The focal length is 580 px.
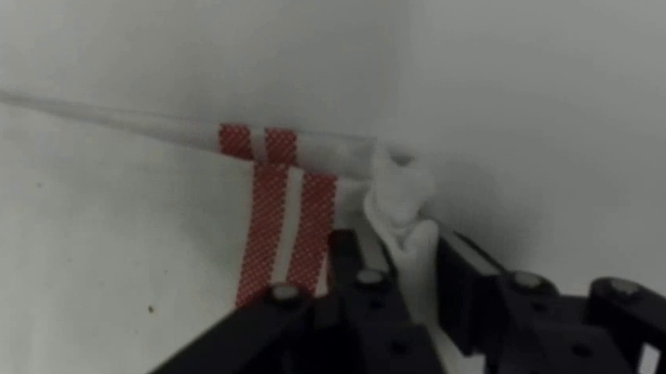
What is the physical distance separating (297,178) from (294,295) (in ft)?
0.209

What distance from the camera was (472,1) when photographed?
0.518 ft

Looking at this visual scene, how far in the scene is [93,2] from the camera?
184 mm

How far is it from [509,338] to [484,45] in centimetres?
8.0

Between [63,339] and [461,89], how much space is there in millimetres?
181

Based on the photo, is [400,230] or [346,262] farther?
[400,230]

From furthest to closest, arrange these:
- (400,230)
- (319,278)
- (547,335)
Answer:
(319,278), (400,230), (547,335)

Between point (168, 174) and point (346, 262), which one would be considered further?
point (168, 174)

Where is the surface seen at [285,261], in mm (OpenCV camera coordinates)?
(-16, 24, 191)

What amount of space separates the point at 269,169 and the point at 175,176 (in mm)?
34

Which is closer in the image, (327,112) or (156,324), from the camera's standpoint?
(327,112)

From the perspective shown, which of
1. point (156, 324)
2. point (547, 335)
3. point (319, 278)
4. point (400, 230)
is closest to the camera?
point (547, 335)

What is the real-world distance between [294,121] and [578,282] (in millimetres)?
97

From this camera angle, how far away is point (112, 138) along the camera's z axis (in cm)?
19.4

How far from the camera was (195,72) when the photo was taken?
183 mm

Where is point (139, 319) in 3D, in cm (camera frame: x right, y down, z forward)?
(-7.3, 5.0, 21.4)

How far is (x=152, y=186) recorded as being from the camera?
7.72 inches

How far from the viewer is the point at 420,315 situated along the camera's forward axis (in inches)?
6.27

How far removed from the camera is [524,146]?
6.61 inches

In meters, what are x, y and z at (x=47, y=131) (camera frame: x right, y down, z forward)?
(-0.102, -0.020, 0.201)

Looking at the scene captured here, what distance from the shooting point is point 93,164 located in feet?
0.656

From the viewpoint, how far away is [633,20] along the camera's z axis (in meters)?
0.151

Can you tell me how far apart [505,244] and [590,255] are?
23 mm
